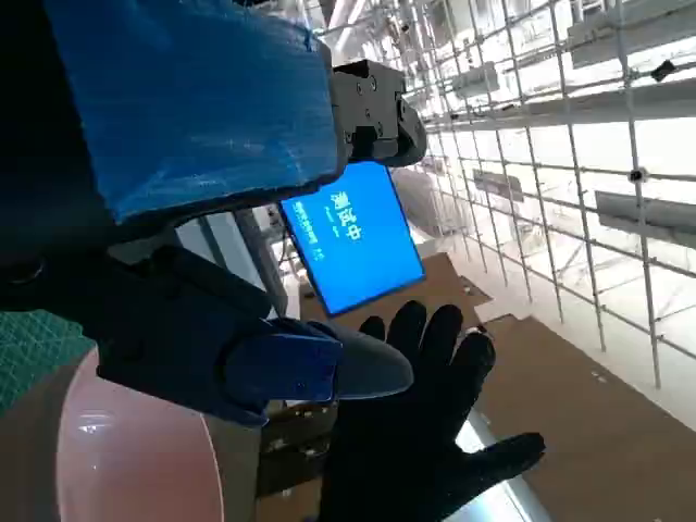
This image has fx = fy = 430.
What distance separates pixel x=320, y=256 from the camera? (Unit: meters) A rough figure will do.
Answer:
It's about 1.3m away.
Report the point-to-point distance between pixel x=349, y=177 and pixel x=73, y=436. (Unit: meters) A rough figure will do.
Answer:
approx 1.1m
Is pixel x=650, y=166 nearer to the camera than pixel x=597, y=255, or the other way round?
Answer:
That would be pixel x=650, y=166.
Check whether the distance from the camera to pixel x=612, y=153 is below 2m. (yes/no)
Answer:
no
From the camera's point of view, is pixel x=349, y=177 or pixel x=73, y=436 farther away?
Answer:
Pixel x=349, y=177 is the farther one.
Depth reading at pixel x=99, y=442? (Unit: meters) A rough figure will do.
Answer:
Depth: 0.3m.
